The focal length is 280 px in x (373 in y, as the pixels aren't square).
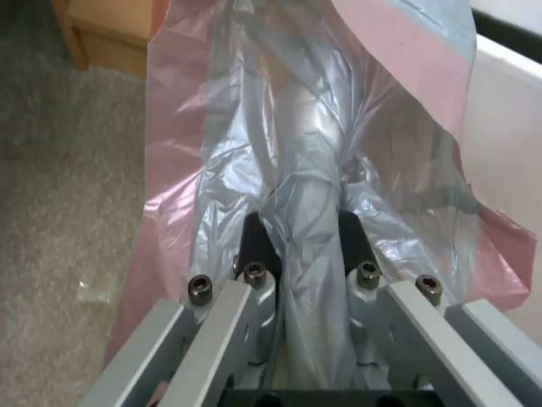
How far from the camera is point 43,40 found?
0.390m

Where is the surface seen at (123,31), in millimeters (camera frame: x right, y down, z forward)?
(-195, -169, 357)

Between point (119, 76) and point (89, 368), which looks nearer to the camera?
point (89, 368)

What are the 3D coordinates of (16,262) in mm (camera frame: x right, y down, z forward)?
(-289, 49, 307)

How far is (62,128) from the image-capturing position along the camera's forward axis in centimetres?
36.2

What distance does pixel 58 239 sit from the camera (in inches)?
12.70

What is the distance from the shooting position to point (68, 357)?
0.955 ft

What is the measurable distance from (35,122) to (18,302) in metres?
0.172

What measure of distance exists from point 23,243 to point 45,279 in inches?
1.65

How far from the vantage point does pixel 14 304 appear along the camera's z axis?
0.299m

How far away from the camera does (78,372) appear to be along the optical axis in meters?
0.289

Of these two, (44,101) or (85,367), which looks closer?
(85,367)

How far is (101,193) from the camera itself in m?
0.350

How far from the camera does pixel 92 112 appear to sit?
1.240 ft

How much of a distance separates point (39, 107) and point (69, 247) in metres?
0.157

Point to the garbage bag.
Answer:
(308,226)

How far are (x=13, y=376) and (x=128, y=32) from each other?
322 mm

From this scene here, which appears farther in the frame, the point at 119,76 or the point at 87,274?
the point at 119,76
